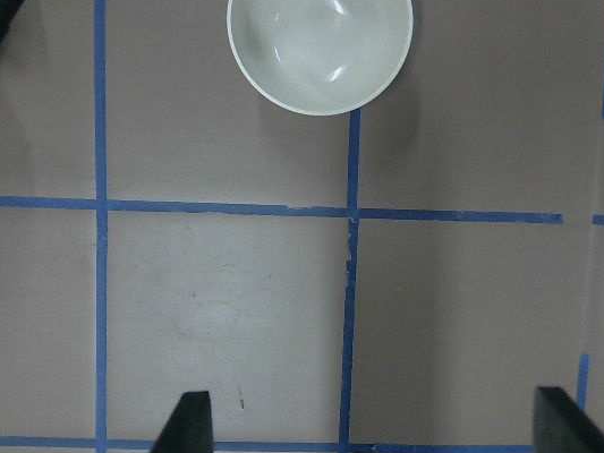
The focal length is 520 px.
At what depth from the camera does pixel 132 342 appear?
0.53 metres

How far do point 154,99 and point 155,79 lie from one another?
18 mm

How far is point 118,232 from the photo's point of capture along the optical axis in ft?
1.68

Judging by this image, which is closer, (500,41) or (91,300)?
(500,41)

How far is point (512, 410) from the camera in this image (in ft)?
1.73

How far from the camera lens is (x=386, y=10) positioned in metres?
0.46

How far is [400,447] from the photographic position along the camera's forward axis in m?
0.54

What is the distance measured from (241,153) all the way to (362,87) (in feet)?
0.42

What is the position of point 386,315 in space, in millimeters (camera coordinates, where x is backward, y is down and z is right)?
(-518, 88, 84)

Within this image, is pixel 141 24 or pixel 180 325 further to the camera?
pixel 180 325

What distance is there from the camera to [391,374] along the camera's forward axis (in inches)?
20.69

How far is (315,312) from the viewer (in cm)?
51.9

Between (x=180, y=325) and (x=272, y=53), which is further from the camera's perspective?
(x=180, y=325)

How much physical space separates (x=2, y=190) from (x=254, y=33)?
28.0 centimetres

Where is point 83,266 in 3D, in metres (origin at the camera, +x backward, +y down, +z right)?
(-0.517, 0.038, -0.210)

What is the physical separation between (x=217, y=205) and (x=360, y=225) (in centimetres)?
14.0

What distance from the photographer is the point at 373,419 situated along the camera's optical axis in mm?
532

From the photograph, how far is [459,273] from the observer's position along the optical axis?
51.1 cm

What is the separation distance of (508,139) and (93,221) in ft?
1.33

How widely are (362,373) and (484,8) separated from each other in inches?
14.65

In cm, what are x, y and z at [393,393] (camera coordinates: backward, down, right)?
(-52.8, 16.8, 9.2)
